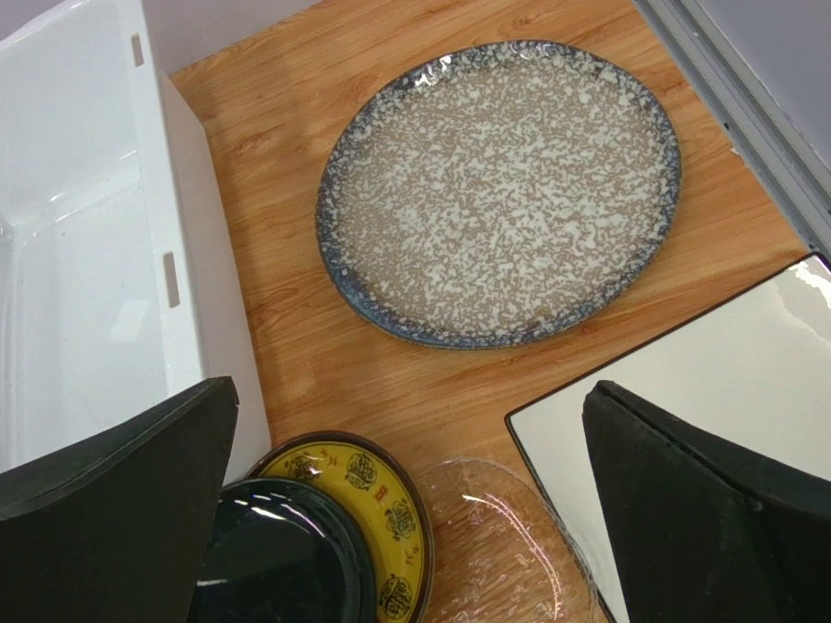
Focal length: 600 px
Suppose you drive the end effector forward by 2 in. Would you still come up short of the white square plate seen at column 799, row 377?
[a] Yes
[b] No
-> a
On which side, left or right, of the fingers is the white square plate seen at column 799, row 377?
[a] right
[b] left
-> a
